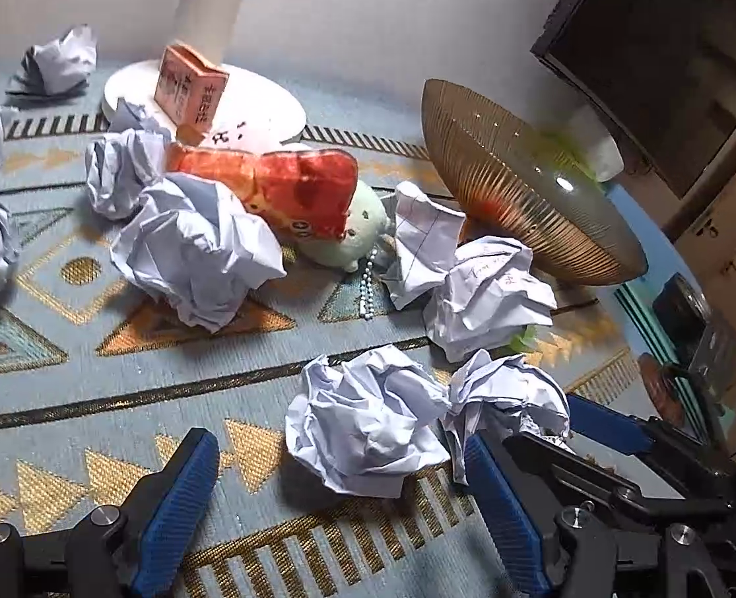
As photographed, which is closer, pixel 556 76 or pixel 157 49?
pixel 157 49

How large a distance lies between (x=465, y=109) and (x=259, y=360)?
365 millimetres

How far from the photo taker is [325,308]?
0.20 meters

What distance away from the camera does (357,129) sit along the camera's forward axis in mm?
361

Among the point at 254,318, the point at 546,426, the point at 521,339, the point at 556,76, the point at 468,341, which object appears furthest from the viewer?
the point at 556,76

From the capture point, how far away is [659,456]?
0.15 meters

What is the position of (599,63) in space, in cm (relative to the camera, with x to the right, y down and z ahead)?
(29.1, -29.6, 38.1)

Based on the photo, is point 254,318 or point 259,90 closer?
point 254,318

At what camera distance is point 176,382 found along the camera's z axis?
0.445 ft

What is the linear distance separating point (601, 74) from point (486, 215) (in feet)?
1.09

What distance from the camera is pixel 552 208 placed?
0.24 meters

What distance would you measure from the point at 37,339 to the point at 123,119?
0.11 m

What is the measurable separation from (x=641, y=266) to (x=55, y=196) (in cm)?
43.1

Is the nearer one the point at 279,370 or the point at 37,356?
the point at 37,356

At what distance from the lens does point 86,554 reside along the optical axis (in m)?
0.05

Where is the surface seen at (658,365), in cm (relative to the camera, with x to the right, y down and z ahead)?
(31.2, 6.4, 34.8)

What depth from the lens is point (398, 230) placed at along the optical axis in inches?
7.88

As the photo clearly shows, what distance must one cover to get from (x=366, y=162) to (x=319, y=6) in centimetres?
18.2

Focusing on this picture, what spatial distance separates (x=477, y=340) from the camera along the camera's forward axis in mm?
195

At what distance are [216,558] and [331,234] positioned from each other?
0.14m

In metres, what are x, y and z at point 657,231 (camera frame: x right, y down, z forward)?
(0.477, -0.119, 0.536)

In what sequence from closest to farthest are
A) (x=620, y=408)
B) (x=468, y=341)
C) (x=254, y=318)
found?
1. (x=254, y=318)
2. (x=468, y=341)
3. (x=620, y=408)

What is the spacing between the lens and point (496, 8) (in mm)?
393
